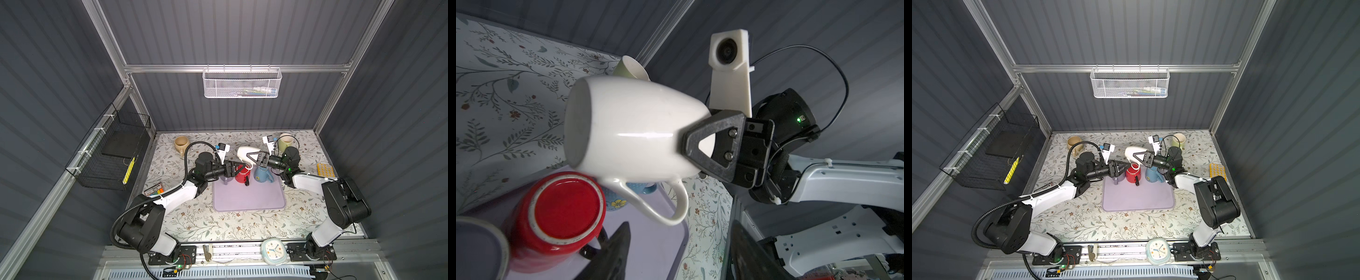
pointing at the mug near column 630, row 126: required horizontal and vertical move
Give it in cm. Digits only. Count right and up as positive.
-2.7, +5.5

If I'm looking through this camera, how far away is the mug near column 630, row 126 in cm? Digits only.
8.8

